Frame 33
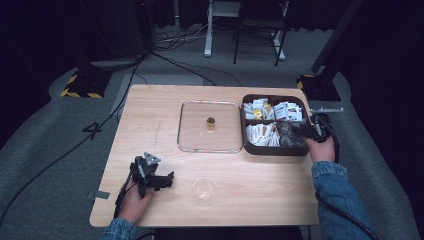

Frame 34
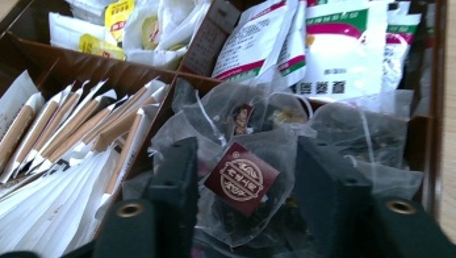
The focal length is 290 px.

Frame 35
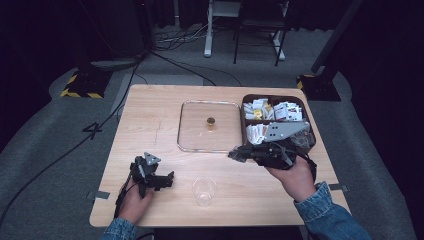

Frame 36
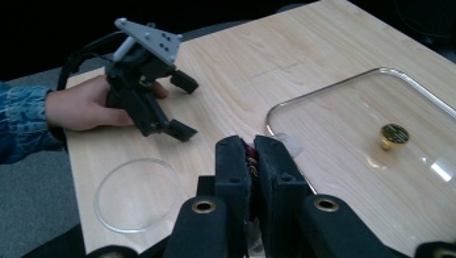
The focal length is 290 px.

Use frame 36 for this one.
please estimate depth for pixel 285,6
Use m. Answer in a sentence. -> From the lens, pixel 285,6 is about 1.422 metres away.
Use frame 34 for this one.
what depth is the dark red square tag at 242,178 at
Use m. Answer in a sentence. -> Looking through the camera, the dark red square tag at 242,178 is about 0.103 metres away.
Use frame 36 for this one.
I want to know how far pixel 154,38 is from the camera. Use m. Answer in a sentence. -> Looking through the camera, pixel 154,38 is about 0.310 metres away.
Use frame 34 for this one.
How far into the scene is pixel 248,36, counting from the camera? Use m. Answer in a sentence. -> Measured from the camera, pixel 248,36 is 0.192 metres away.
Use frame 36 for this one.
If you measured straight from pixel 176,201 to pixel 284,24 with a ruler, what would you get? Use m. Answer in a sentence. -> The estimated distance from pixel 284,24 to pixel 176,201 is 0.413 metres.
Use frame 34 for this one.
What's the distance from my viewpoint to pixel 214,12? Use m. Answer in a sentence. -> Pixel 214,12 appears at a camera distance of 0.193 metres.
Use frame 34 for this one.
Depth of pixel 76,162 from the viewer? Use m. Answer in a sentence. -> The depth at pixel 76,162 is 0.141 metres.
